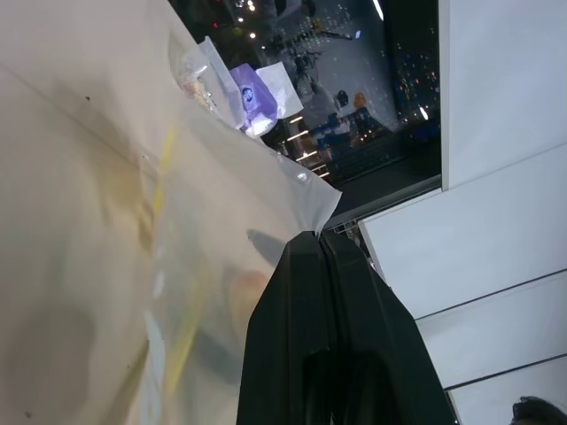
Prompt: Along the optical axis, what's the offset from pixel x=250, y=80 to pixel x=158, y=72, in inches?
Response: around -9.9 inches

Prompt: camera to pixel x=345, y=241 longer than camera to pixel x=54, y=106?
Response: no

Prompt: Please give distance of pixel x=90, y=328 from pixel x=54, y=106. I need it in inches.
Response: around 4.9 inches

